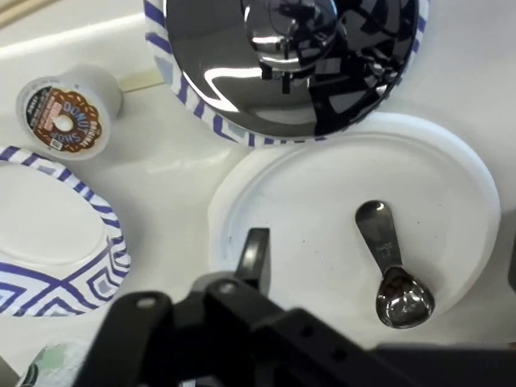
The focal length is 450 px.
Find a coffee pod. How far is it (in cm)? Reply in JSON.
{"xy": [69, 104], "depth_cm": 25.2}
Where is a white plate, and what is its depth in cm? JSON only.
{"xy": [294, 190], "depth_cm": 33.5}
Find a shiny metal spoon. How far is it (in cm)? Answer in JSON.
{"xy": [403, 299], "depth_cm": 36.6}
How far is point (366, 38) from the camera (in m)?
0.239
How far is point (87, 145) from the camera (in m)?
0.263
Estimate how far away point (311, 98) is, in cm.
25.0
